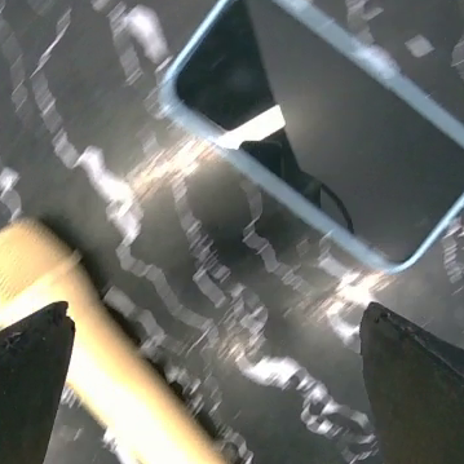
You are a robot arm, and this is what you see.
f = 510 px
How far must the end effector move forward until its tips are level with the light-blue phone case located at (194, 49)?
Ignoring sideways offset, the light-blue phone case located at (194, 49) is ahead of the fingertips along the gripper's pointing direction by 151 millimetres.
which way to nudge the arm for the light-blue phone case located at (194, 49), left or right
Aligning the TCP with the light-blue phone case located at (194, 49) requires a shift to the left.
